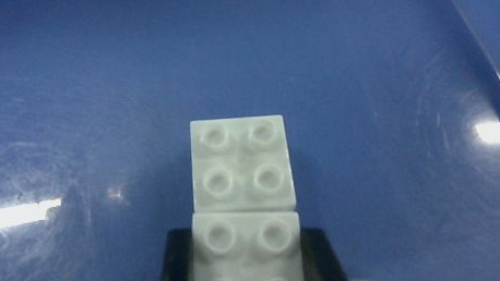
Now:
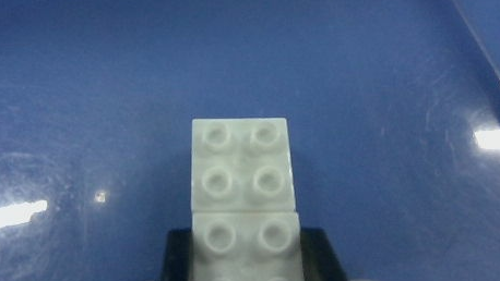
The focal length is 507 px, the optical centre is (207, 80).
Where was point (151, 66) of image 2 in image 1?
[150, 57]
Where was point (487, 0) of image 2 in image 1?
out of view
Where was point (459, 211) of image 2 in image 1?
[450, 190]
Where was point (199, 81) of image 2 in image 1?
[197, 70]
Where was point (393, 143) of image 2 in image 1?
[386, 126]
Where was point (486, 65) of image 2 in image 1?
[477, 50]
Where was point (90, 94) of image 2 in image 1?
[91, 85]
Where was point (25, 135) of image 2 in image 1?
[30, 125]
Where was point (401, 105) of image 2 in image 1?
[394, 89]
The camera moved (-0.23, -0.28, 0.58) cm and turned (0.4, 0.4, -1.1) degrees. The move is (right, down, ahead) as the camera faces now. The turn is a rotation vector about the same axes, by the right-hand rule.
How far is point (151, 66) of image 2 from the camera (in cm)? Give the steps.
Same point in image 1: (150, 57)
Lens distortion: small
Without the rotation = (150, 57) rotated by (-0.4, -0.4, 1.1) degrees = (147, 59)
Parallax in y = 59 - 66 = -7 px, too small to triangulate
Depth by eye ≈ 20.3 cm
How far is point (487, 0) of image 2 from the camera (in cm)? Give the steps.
Same point in image 1: out of view, so can't triangulate
Depth by eye ≈ 20.5 cm
